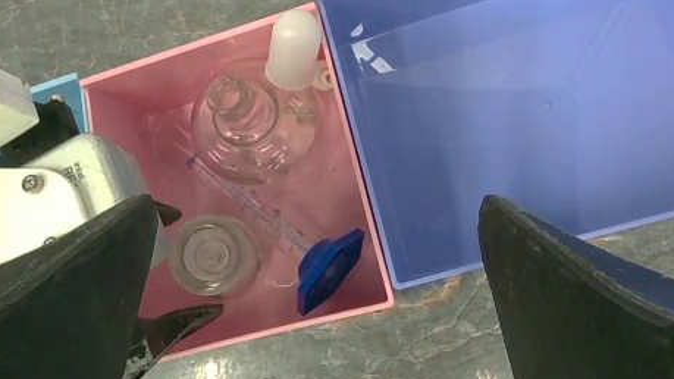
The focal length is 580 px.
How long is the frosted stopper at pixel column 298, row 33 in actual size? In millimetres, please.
47 millimetres.
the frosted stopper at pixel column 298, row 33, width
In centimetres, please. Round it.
3 centimetres.
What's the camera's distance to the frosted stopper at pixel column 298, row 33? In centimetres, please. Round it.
31 centimetres.
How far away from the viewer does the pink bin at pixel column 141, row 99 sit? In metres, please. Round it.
0.38 metres.
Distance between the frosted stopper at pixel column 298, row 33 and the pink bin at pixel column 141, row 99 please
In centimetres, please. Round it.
13 centimetres.
